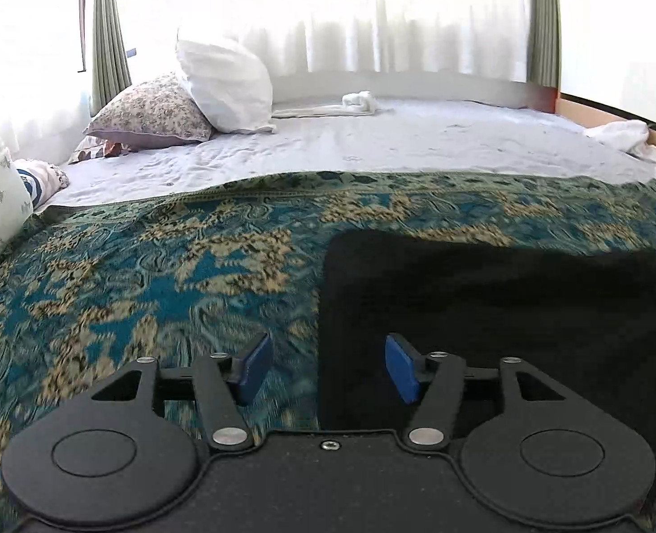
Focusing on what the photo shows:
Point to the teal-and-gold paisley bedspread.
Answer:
[152, 289]

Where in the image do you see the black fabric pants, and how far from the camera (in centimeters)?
[488, 316], 20.3 centimeters

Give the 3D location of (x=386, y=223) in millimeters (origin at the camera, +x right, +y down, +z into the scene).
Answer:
(64, -47, 362)

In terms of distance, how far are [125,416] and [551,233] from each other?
415 mm

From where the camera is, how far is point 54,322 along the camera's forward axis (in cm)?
24.0

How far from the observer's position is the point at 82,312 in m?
0.252

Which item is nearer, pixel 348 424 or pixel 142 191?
pixel 348 424

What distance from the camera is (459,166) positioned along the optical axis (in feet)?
1.767

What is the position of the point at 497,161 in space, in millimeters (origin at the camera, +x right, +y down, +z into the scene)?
(331, -204, 571)

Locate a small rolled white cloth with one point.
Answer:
(359, 101)

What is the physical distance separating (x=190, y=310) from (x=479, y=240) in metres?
0.284

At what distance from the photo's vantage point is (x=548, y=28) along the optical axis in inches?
42.33

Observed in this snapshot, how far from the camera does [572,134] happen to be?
824 millimetres

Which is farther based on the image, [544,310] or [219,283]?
[219,283]

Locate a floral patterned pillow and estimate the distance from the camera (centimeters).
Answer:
[152, 112], 80.9 centimeters

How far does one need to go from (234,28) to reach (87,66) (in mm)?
738

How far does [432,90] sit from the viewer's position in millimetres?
1387

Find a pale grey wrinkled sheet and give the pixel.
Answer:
(399, 137)

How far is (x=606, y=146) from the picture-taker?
0.711 metres

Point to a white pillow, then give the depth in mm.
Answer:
(224, 92), 807 mm

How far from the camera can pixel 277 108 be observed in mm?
1272

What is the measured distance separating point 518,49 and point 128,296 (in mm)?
1895

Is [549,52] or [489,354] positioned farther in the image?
[549,52]
